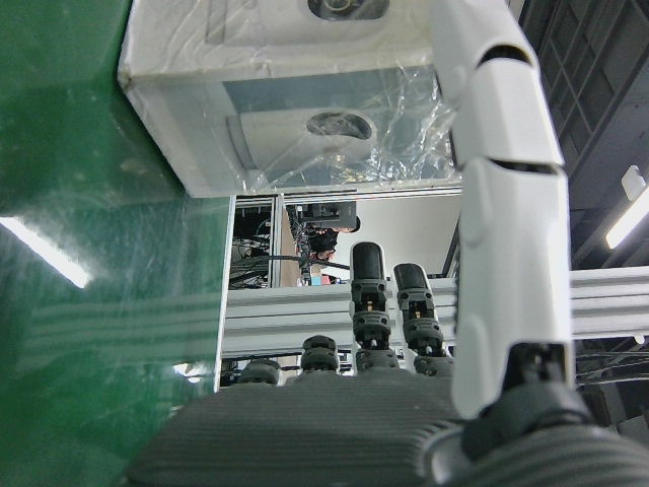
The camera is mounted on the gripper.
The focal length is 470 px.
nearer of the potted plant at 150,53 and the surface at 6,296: not found
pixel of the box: 294,91
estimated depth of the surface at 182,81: 183mm
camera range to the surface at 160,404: 205mm
